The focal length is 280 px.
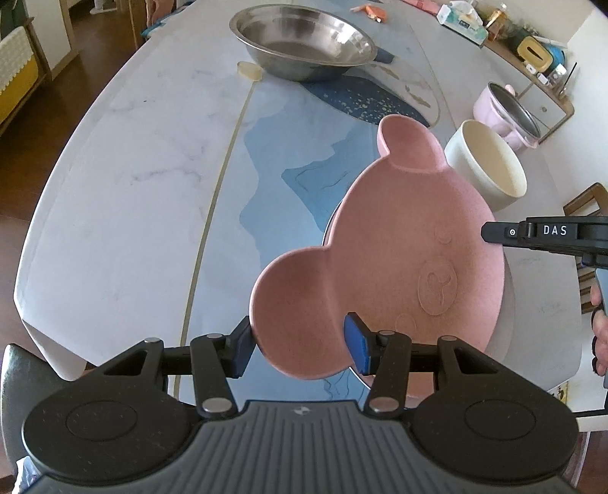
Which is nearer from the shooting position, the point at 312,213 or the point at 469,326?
the point at 469,326

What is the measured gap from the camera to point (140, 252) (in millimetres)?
202

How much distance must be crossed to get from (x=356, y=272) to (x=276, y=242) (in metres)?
0.081

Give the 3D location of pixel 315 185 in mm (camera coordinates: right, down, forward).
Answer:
(13, -63, 259)

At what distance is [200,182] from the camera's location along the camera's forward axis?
23.4 cm

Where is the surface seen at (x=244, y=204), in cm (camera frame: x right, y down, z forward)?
(-4.8, -4.1, 23.6)

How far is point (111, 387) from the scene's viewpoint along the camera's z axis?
0.190 feet

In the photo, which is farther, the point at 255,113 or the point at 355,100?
the point at 355,100

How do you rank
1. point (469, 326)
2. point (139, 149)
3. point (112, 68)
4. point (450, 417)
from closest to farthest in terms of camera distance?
point (450, 417)
point (469, 326)
point (139, 149)
point (112, 68)

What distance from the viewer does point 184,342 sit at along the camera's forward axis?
7.37 inches

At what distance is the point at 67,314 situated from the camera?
0.554ft

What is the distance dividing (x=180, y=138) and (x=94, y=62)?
2019 mm

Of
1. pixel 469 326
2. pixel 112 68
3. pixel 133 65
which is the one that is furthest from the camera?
pixel 112 68

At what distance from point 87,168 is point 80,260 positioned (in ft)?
0.317

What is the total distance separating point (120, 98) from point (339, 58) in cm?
30.4

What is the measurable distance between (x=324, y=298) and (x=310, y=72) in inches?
10.33

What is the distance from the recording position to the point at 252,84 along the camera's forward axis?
0.294 meters

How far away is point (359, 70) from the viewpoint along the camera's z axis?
354mm

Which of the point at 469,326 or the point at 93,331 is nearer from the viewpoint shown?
the point at 93,331

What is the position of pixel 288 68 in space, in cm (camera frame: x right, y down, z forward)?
(-1.4, -21.0, 27.5)

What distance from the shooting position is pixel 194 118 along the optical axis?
0.847 ft

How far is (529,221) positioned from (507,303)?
0.300 feet

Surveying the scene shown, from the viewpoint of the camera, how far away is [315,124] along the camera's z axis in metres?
0.288
